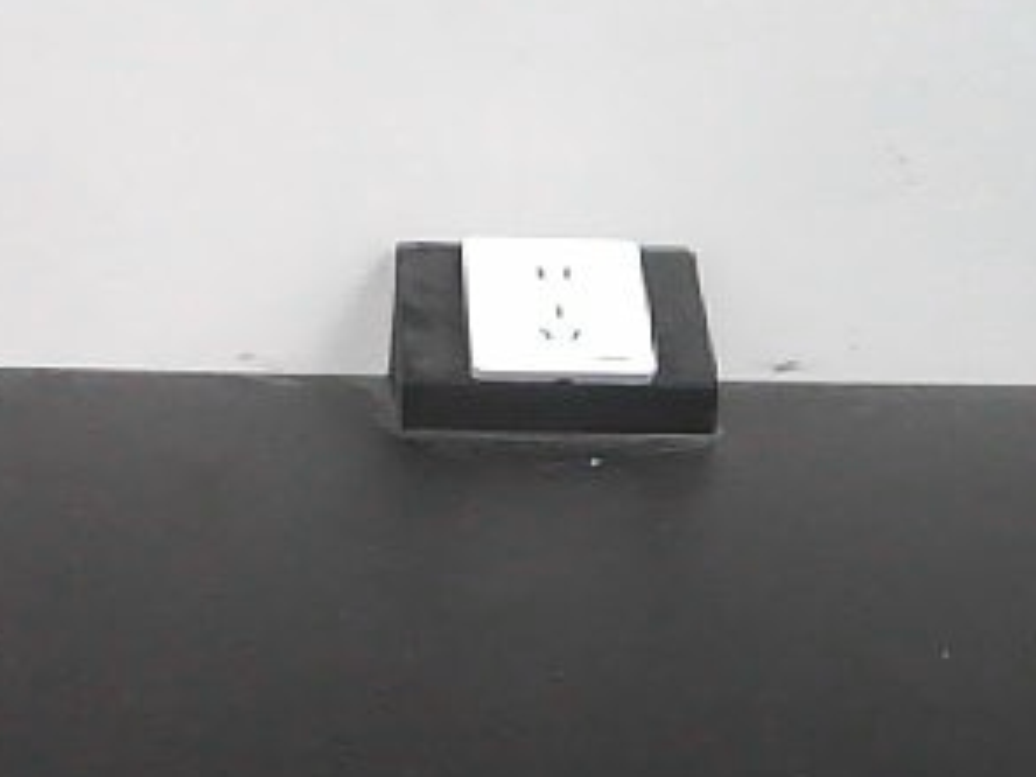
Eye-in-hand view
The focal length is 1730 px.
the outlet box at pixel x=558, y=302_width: 8.5 cm
